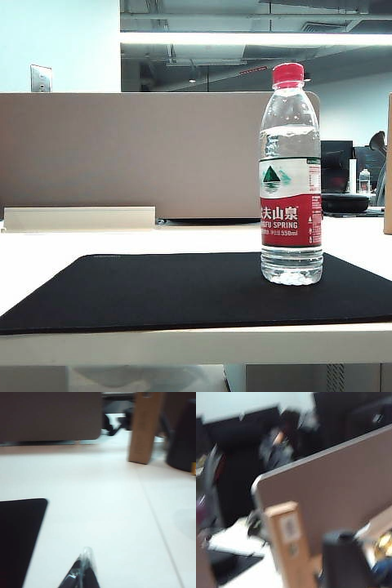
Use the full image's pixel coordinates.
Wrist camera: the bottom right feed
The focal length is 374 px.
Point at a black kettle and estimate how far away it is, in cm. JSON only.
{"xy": [346, 566], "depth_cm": 92.7}
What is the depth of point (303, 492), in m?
1.126
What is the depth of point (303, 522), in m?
1.135
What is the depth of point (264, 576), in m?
1.205
